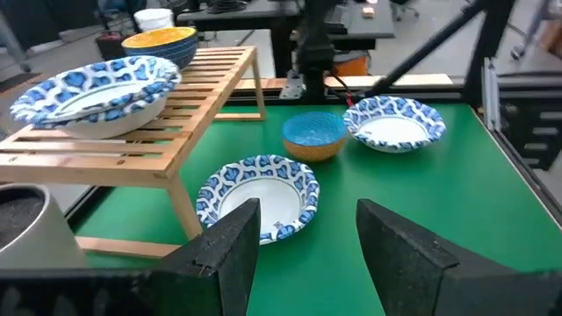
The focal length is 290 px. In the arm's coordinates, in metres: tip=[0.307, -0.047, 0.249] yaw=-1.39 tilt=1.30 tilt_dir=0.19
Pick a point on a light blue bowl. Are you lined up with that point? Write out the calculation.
Light blue bowl: pixel (313, 132)
Spot straight below the gripper: below the image
Error right in the image ≈ 0.037 m
Error up in the image ≈ 0.399 m
Image right, in the arm's axes = (cos(yaw), sin(yaw)) = (cos(-1.39), sin(-1.39)) = (0.180, -0.984)
Image up, in the arm's axes = (-sin(yaw), cos(yaw)) = (0.984, 0.180)
Move = error right × image right + error up × image up = 0.037 × (0.180, -0.984) + 0.399 × (0.984, 0.180) = (0.399, 0.035) m
Goal = tip + move = (0.307, -0.047) + (0.399, 0.035) = (0.706, -0.012) m
Distance to move = √(0.399² + 0.035²) = 0.401 m
Lined up (within 0.02 m)? 0.401 ≥ 0.02, so no
